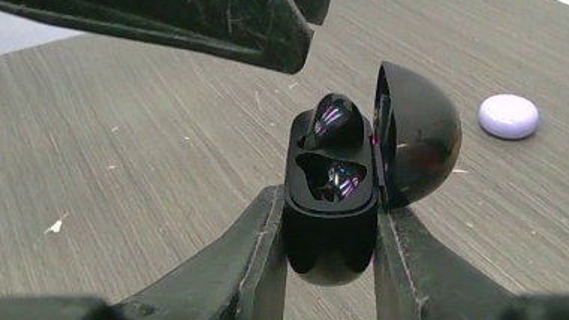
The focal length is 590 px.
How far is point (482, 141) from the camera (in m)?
0.485
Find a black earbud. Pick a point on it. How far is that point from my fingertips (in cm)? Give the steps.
Where the fingertips would meet: at (330, 201), depth ~ 14.9 cm
Black earbud: at (336, 123), depth ~ 14.1 cm
Ahead = object depth - fingertip depth = 14.1 - 14.9 = -0.8 cm
Right of the fingertips ~ 0.1 cm
Down from the fingertips ~ -2.0 cm
Total distance = sqrt(ahead**2 + right**2 + down**2) = sqrt((-0.8)**2 + 0.1**2 + (-2.0)**2) = 2.2 cm
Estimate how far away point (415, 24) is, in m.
0.673
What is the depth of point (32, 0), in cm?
14.6
